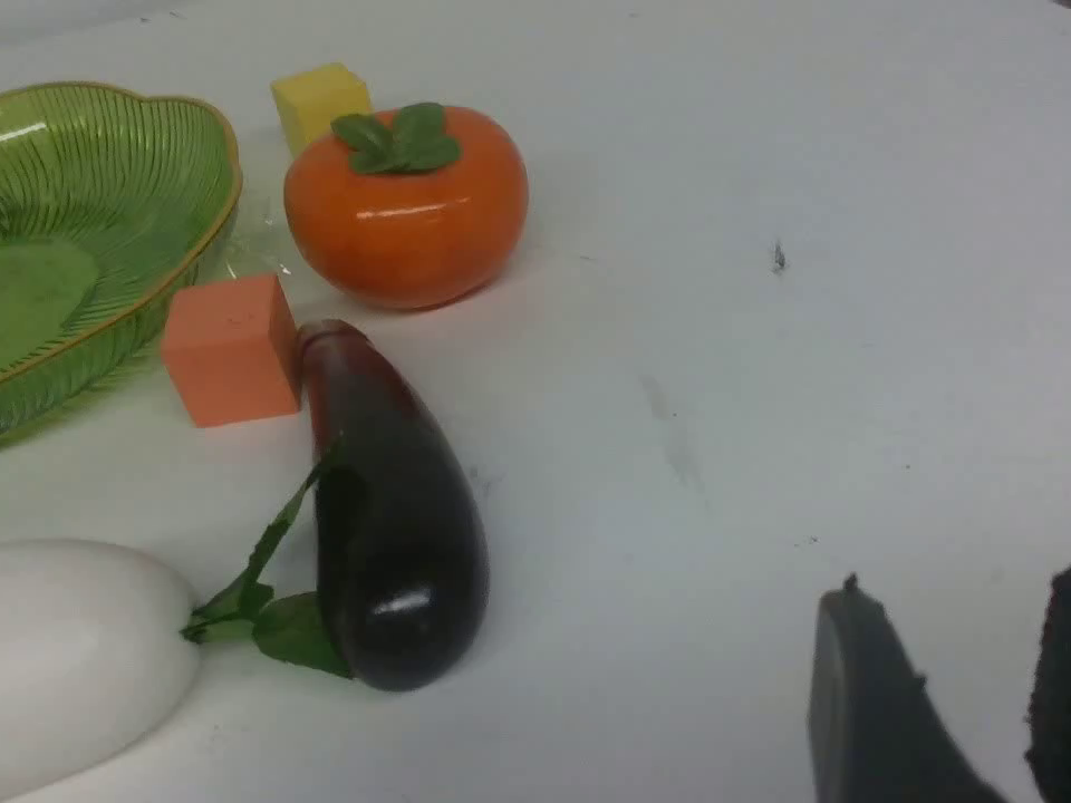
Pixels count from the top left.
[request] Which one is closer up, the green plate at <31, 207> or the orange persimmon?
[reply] The orange persimmon
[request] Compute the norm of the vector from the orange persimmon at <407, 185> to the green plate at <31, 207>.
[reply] 21.9 centimetres
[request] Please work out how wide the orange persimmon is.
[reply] 8.5 centimetres
